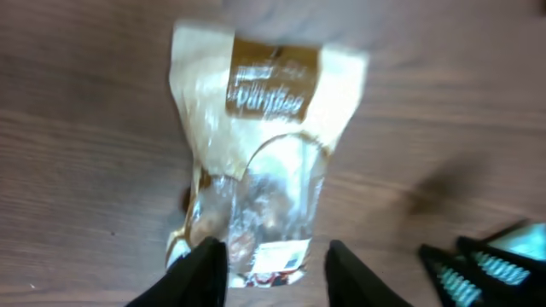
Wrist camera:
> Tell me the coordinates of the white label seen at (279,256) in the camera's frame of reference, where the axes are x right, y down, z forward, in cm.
(0.5, 9.1, 24.6)
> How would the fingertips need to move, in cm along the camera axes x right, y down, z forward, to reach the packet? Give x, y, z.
(-0.3, -7.7, 11.9)
